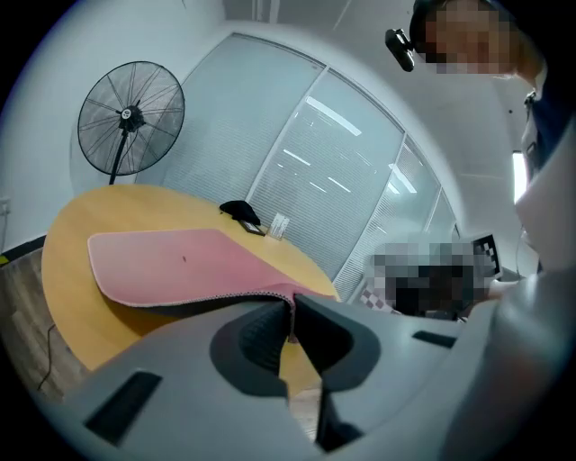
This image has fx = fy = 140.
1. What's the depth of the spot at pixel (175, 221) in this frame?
Close to 13.3 inches.
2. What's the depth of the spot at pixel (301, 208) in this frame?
Close to 42.1 inches.
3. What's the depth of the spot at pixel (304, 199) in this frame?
Close to 41.5 inches.
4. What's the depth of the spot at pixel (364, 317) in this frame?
Close to 2.7 inches.
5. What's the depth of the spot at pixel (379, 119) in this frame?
Close to 37.6 inches.
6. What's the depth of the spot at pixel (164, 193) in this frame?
Close to 19.6 inches.
